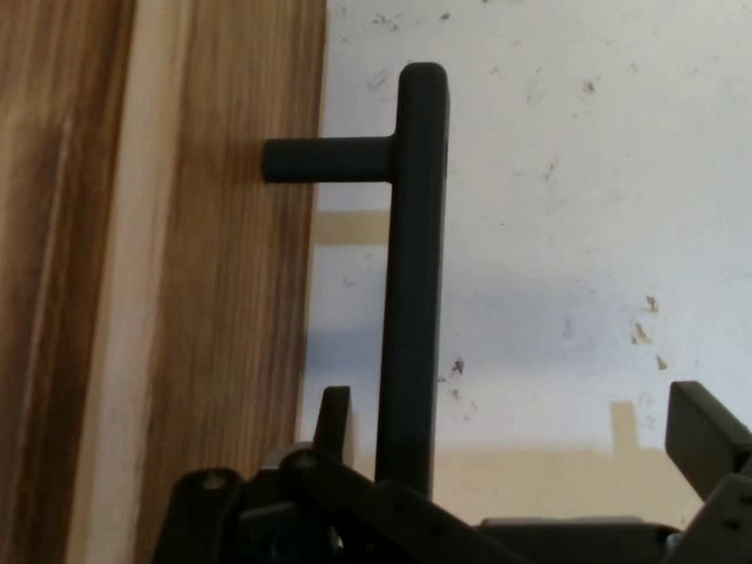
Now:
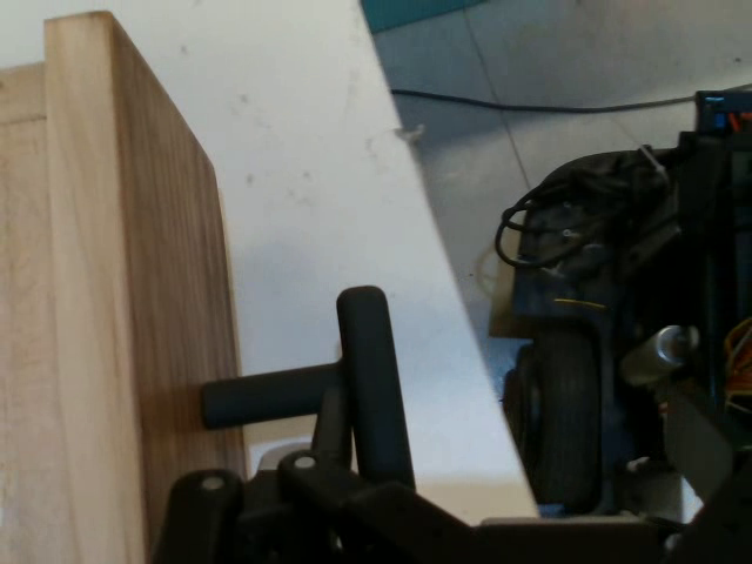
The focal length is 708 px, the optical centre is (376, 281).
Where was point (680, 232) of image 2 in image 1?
out of view
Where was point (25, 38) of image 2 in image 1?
out of view
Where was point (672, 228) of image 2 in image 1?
out of view
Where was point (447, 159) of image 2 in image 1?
out of view
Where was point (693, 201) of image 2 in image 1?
out of view
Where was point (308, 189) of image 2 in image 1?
out of view
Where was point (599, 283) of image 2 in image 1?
out of view
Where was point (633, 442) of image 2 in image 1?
out of view
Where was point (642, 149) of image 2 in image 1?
out of view
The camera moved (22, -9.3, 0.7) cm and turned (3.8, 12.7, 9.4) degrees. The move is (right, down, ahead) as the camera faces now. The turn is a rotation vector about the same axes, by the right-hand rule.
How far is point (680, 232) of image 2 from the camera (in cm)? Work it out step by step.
Same point in image 1: out of view, so can't triangulate
Depth by eye ≈ 54.1 cm
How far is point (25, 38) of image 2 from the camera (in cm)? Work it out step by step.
Same point in image 1: out of view, so can't triangulate
Depth by eye ≈ 31.4 cm
